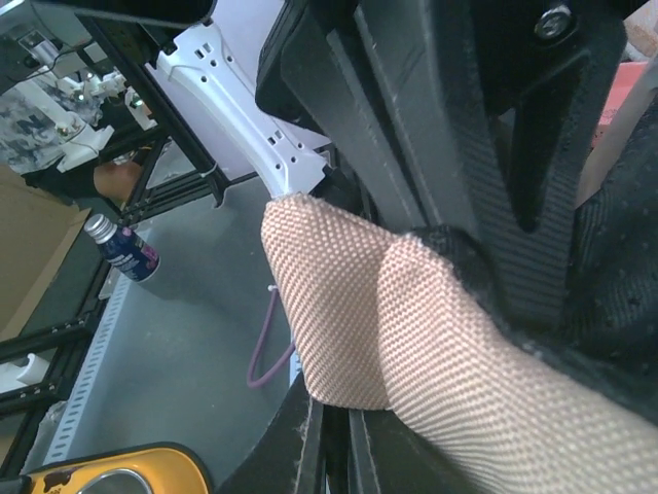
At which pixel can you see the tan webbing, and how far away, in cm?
(411, 329), 6.1 cm

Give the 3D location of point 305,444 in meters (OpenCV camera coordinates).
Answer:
(-0.003, 0.031, 0.063)

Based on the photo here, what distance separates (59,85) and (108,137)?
0.600ft

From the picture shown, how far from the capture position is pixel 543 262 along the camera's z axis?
0.07 metres

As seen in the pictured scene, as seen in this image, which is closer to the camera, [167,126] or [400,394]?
[400,394]

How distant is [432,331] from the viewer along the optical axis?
0.06 metres

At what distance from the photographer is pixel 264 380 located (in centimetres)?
49.1

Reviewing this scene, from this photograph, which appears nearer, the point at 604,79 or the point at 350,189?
the point at 604,79

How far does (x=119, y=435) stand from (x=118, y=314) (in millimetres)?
233

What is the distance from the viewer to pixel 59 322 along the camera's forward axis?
725mm

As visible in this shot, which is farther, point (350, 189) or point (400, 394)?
point (350, 189)

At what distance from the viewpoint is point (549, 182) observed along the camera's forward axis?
0.07 metres

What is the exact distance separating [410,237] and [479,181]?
0.044 ft

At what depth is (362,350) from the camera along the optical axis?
69mm

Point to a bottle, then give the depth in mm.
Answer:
(122, 250), 679 mm

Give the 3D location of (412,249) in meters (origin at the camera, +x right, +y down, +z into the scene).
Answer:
(0.014, 0.000, 0.063)

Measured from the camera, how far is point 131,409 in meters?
0.55

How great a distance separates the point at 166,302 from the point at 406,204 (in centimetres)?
66.6

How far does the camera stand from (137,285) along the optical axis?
2.389ft
